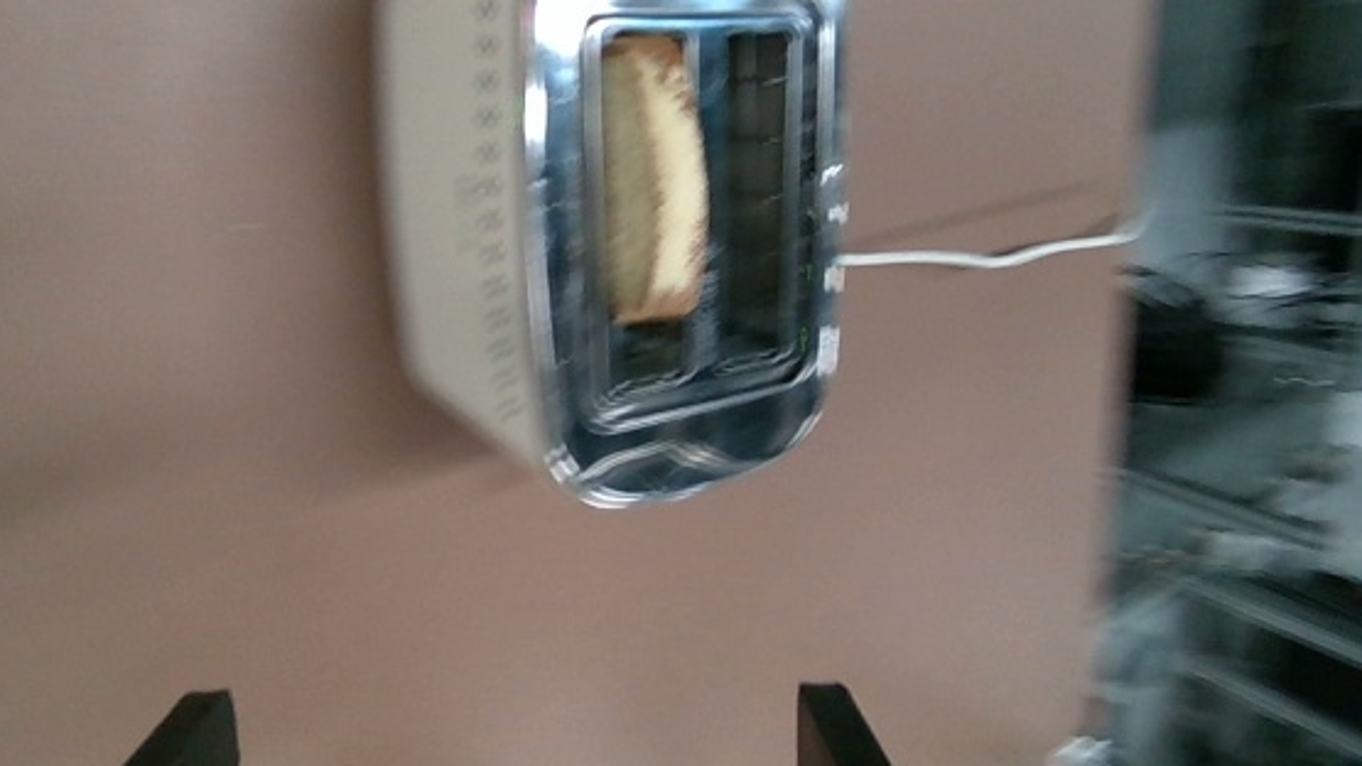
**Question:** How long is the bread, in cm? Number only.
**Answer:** 11.0

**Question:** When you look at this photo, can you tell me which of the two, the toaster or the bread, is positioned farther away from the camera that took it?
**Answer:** toaster

